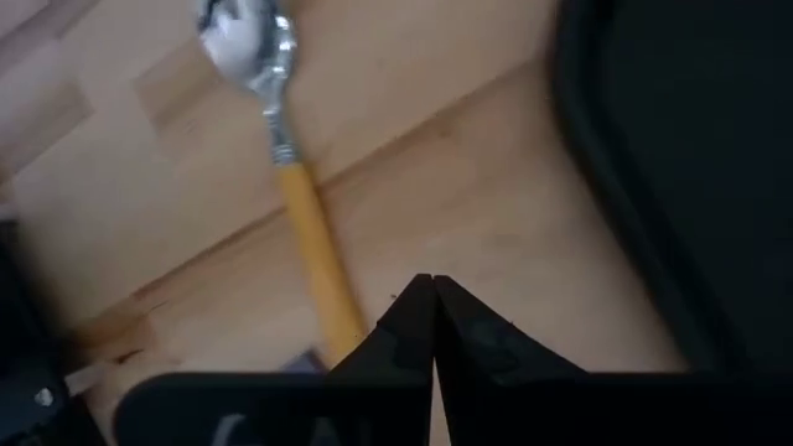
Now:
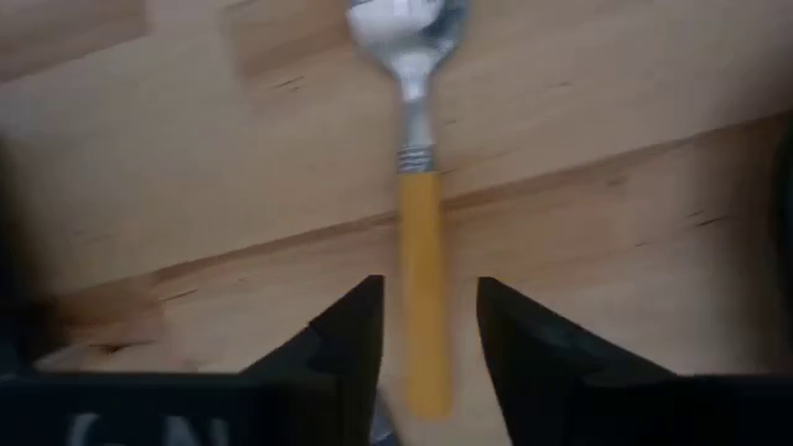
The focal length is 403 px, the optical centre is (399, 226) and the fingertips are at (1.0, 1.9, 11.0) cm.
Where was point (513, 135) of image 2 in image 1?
[356, 117]
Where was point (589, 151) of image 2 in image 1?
[418, 114]
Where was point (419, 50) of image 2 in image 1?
[267, 70]
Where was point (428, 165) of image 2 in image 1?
[295, 158]
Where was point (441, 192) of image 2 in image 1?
[314, 178]
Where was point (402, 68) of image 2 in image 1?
[260, 88]
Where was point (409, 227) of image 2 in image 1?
[295, 212]
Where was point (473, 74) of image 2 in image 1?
[314, 77]
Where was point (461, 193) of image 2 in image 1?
[330, 176]
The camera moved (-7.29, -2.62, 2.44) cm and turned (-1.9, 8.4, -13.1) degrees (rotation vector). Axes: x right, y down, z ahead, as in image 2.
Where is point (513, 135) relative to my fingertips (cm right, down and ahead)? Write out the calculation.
Match in image 1: (356, 117)
Lens distortion: small
With the camera's turn undone = (356, 117) rotated by (1.9, -8.4, 13.1) degrees = (323, 86)
Shift in x = 323 - 513 = -190 px
Pixels from centre = 323 - 399 = -76 px
Depth = (focal length · move right - pixels from centre · move ahead) / shift = (403 · (-7.29) - (-76) · 2.44) / (-190) = (-2937.87 - (-185.44)) / (-190) = -2752.43 / (-190) = 14.5 cm
Right of the camera = (x - centre x) · depth / focal length = (513 - 399) · 14.5 / 403 = 4.1 cm
Down from the camera = (y - centre y) · depth / focal length = (135 - 226) · 14.5 / 403 = -3.3 cm
Offset = (right, down, depth) - fingertips = (4.1, -3.3, 14.5) - (1.0, 1.9, 11.0) = (3.1, -5.2, 3.5) cm
Is that point where the fingertips would close? no
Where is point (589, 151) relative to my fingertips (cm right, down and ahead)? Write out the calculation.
Match in image 1: (418, 114)
Lens distortion: small
With the camera's turn undone = (418, 114) rotated by (1.9, -8.4, 13.1) degrees = (386, 100)
Shift in x = 386 - 589 = -203 px
Pixels from centre = 386 - 399 = -13 px
Depth = (focal length · move right - pixels from centre · move ahead) / shift = (403 · (-7.29) - (-13) · 2.44) / (-203) = (-2937.87 - (-31.72)) / (-203) = -2906.15 / (-203) = 14.3 cm
Right of the camera = (x - centre x) · depth / focal length = (589 - 399) · 14.3 / 403 = 6.7 cm
Down from the camera = (y - centre y) · depth / focal length = (151 - 226) · 14.3 / 403 = -2.7 cm
Offset = (right, down, depth) - fingertips = (6.7, -2.7, 14.3) - (1.0, 1.9, 11.0) = (5.7, -4.6, 3.3) cm
Is that point where the fingertips would close? no
